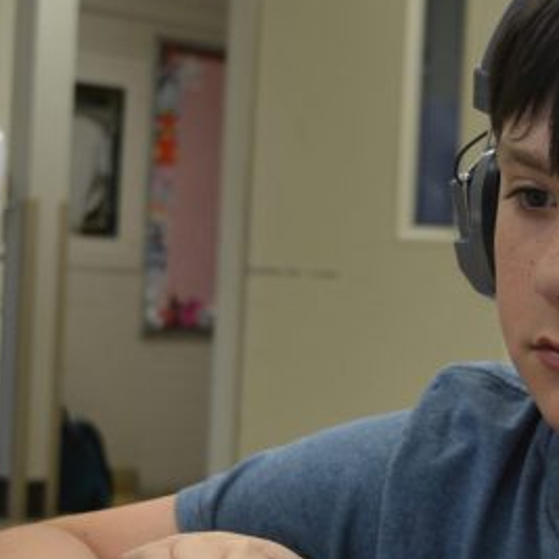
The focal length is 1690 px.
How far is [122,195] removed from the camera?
22.8 feet

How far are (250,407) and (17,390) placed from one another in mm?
1631

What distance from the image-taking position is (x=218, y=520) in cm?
122

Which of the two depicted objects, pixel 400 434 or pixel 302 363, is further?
pixel 302 363

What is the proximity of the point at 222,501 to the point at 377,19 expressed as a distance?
3.30m

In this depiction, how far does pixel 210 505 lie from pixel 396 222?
124 inches

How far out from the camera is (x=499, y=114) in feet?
3.31

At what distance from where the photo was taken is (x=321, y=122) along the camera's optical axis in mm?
4543

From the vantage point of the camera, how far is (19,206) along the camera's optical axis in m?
6.14

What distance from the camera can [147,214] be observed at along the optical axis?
6.99 metres

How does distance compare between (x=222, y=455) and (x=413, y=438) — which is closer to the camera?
(x=413, y=438)

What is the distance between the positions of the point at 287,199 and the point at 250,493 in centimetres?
341

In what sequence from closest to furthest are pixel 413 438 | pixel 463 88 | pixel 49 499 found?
pixel 413 438, pixel 463 88, pixel 49 499

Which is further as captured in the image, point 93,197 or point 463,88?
point 93,197

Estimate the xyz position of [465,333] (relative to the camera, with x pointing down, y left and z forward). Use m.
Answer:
(0.14, -0.47, 4.22)

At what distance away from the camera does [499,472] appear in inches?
43.5

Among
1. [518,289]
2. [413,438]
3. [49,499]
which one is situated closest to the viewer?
[518,289]

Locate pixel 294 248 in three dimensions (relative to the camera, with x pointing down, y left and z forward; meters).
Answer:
(-0.08, -0.04, 4.57)

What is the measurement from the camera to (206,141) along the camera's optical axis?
714cm

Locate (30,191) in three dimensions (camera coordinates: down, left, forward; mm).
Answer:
(-311, 886, 6126)

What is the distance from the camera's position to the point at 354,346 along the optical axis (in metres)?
4.43

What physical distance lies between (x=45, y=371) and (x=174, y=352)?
1065 millimetres

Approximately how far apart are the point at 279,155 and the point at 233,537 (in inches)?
149
